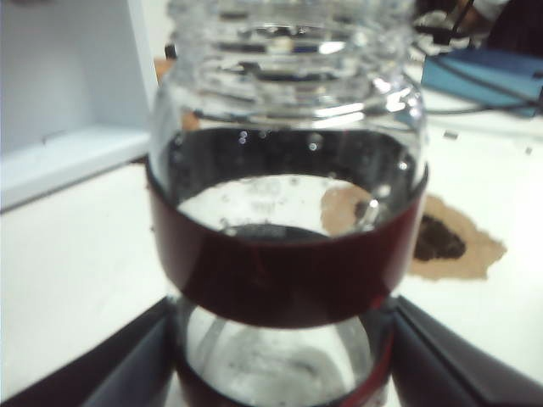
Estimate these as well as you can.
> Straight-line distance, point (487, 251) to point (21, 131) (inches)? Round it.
13in
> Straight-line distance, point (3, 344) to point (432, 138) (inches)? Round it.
13in
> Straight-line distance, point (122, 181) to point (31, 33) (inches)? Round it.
5in
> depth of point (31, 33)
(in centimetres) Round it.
26cm
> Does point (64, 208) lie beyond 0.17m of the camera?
Yes
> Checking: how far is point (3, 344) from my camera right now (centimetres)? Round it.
19cm
